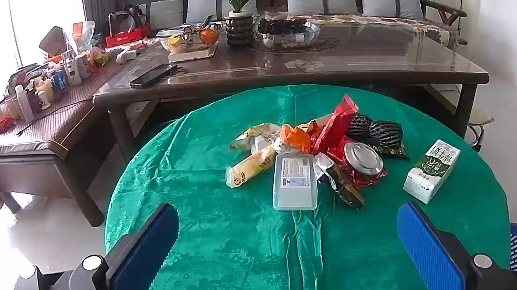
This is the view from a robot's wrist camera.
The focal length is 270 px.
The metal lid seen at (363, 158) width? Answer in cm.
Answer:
Something like 7.1 centimeters.
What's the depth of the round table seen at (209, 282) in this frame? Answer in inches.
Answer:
10.4 inches from the camera.
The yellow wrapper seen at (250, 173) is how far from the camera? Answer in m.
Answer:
Somewhere near 0.396 meters.
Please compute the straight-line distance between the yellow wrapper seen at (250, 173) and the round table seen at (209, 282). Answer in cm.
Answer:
It comes to 17.6 centimeters.
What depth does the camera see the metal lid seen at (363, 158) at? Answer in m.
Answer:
It's about 0.375 meters away.
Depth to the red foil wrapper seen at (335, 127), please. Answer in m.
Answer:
Around 0.401 meters.
